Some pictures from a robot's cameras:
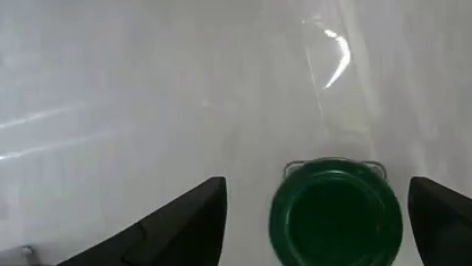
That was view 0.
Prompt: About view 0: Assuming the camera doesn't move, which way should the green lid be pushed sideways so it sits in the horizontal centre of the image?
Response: left

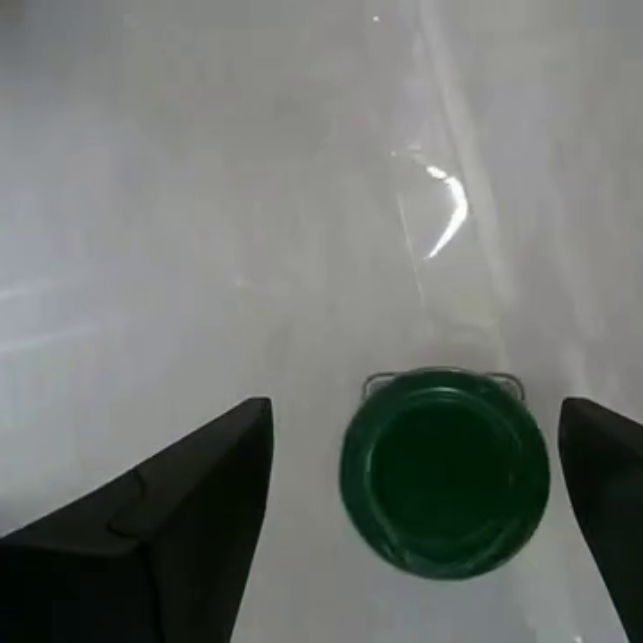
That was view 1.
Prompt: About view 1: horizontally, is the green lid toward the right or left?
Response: right

